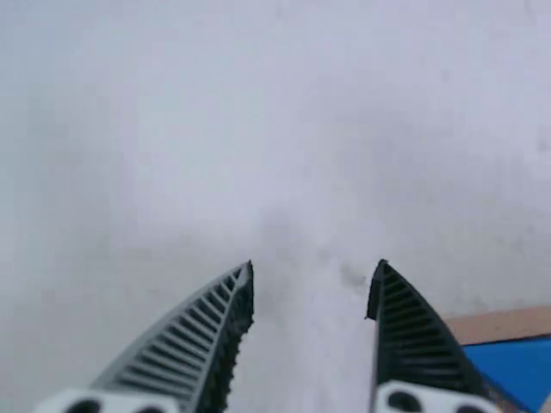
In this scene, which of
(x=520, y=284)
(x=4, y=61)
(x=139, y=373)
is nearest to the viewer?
(x=139, y=373)

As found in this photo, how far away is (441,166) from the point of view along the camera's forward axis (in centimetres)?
16.3

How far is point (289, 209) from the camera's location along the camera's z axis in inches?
6.45

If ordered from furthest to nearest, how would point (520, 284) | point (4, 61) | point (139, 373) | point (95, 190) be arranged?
point (4, 61)
point (95, 190)
point (520, 284)
point (139, 373)

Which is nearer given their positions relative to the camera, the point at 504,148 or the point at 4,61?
the point at 504,148

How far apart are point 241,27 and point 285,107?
4.9 centimetres

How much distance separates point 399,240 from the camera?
0.514 ft

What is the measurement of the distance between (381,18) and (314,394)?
0.168 metres

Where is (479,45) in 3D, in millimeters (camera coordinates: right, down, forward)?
(92, -74, 177)

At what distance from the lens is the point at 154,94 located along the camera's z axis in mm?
184

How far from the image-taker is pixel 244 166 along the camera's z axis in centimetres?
17.1

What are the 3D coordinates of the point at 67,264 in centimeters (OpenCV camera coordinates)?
(-8.8, 2.4, 16.6)

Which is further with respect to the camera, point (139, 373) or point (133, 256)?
point (133, 256)

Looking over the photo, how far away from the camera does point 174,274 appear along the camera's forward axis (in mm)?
161

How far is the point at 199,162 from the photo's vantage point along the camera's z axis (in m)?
0.173

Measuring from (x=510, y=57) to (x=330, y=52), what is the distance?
0.263ft

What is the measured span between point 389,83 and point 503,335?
0.367ft

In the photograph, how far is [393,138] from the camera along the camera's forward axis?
0.553ft

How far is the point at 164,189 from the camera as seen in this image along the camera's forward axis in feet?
0.561

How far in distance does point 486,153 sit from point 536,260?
0.047 m

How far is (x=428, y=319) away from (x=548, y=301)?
0.082 m

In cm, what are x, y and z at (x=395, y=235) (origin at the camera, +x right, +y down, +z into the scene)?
(4.8, 1.1, 15.7)

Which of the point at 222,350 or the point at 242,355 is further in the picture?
the point at 242,355
